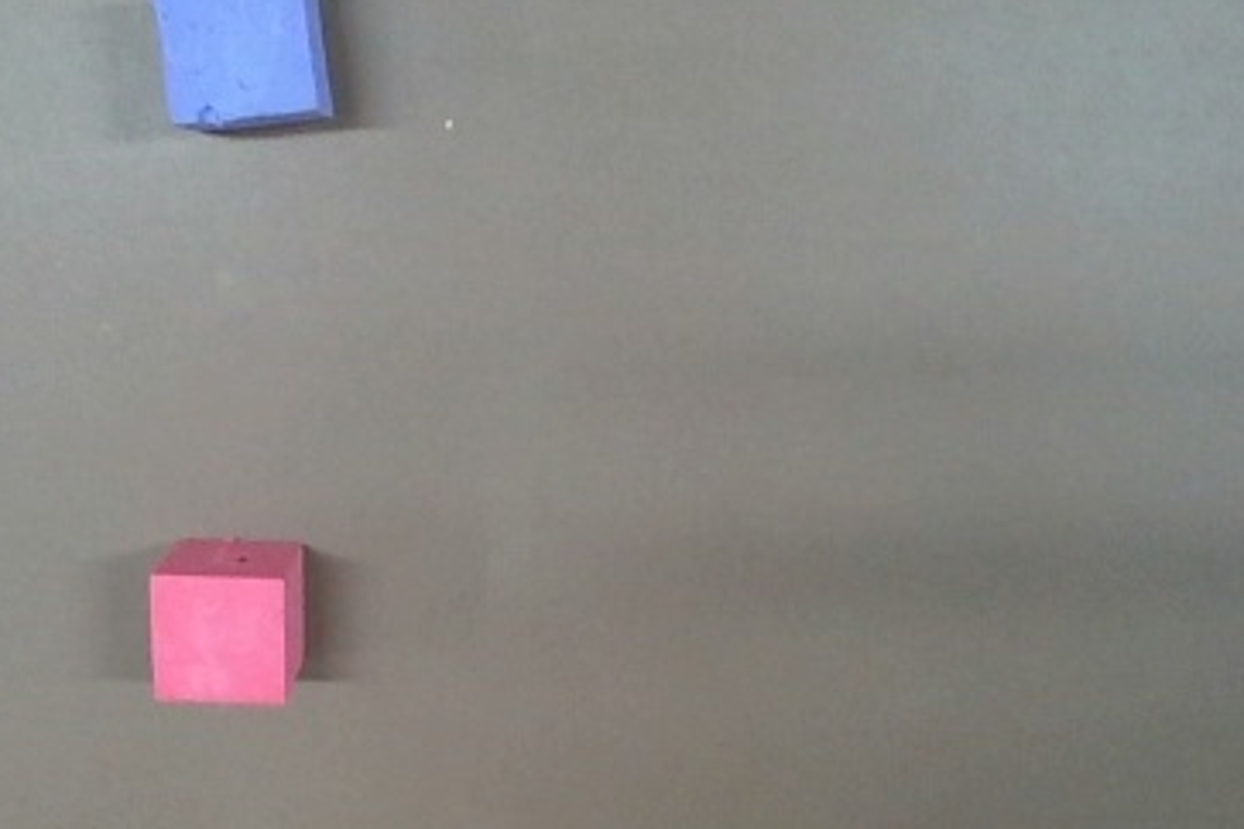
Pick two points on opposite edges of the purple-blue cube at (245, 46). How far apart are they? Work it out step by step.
Actual size ≈ 6.4 cm
Opposite edges: (165, 57), (321, 37)
Size in the image = √((321 − 165)² + (57 − 37)²) = 157 px
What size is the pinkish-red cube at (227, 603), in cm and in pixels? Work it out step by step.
Actual size ≈ 7.4 cm
Opposite edges: (227, 542), (227, 703)
Size in the image = 703 − 542 = 161 px
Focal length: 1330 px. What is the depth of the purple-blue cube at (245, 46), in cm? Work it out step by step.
Depth = focal length × actual size / size in the image = 1330 × 6.4 / 157 = 54.2 cm
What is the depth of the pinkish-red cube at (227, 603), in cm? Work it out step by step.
Depth = focal length × actual size / size in the image = 1330 × 7.4 / 161 = 61.1 cm
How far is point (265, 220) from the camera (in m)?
0.604
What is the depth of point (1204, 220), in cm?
59.5
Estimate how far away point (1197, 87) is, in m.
0.583
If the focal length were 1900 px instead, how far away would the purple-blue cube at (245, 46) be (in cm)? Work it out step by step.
Depth = focal length × actual size / size in the image = 1900 × 6.4 / 157 = 77.5 cm
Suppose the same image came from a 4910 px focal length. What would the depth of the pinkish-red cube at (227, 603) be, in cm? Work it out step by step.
Depth = focal length × actual size / size in the image = 4910 × 7.4 / 161 = 225.7 cm
